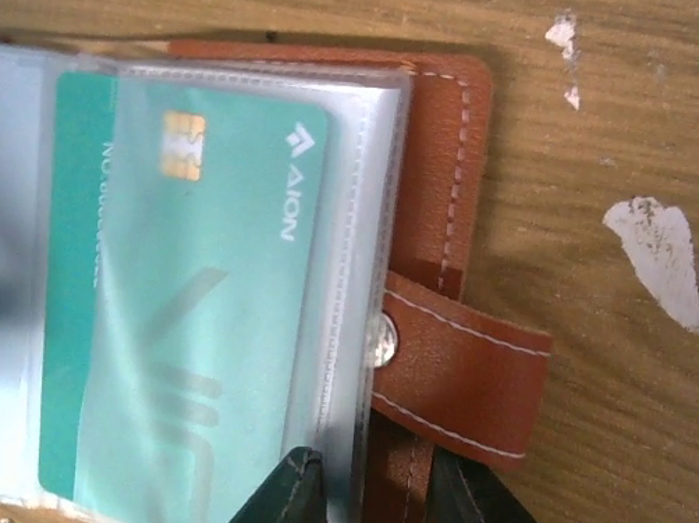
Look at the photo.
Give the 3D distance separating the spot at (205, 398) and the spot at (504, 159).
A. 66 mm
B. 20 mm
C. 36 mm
A
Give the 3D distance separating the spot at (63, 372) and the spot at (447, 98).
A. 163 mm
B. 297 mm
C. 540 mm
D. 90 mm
D
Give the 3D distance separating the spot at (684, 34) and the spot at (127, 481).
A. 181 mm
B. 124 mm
B
